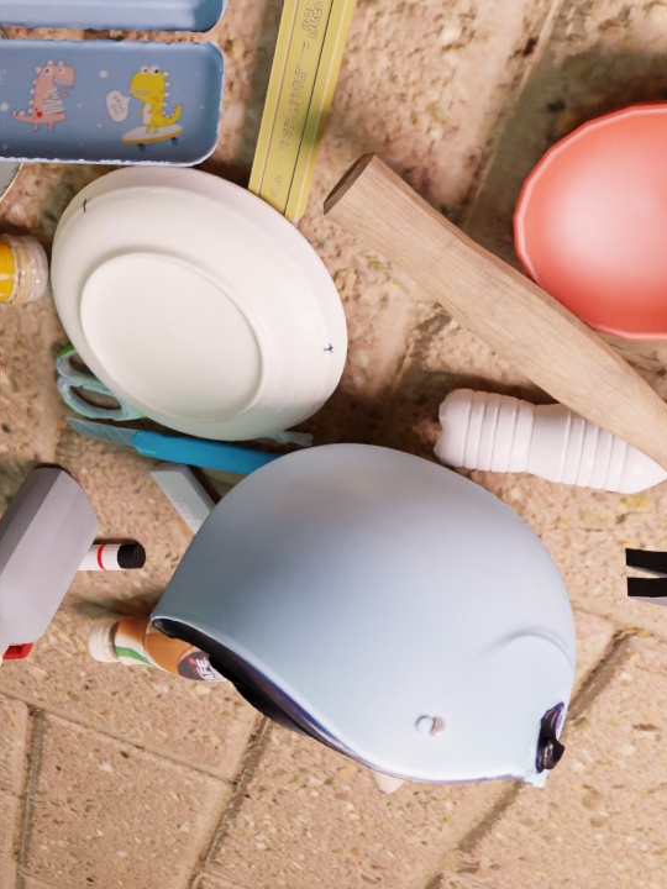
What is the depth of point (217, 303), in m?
0.62
